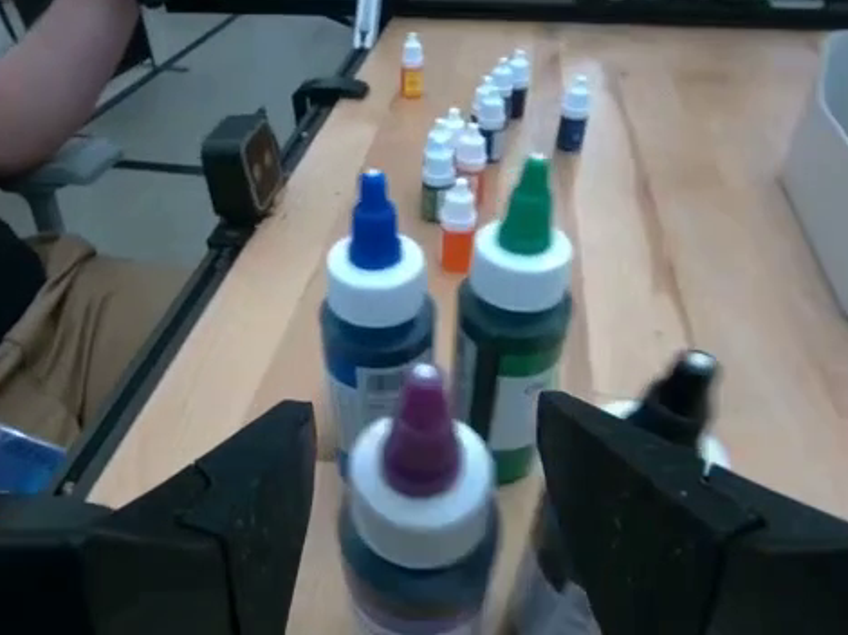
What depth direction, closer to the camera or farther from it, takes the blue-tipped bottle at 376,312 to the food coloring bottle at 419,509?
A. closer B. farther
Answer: A. closer
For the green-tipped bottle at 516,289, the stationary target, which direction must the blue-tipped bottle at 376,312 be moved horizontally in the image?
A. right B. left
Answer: A. right
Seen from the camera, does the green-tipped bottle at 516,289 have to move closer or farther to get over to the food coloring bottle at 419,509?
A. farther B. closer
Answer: B. closer
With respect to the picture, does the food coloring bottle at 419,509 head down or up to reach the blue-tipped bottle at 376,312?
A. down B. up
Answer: B. up
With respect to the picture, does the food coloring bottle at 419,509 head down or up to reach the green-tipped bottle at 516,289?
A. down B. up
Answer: B. up
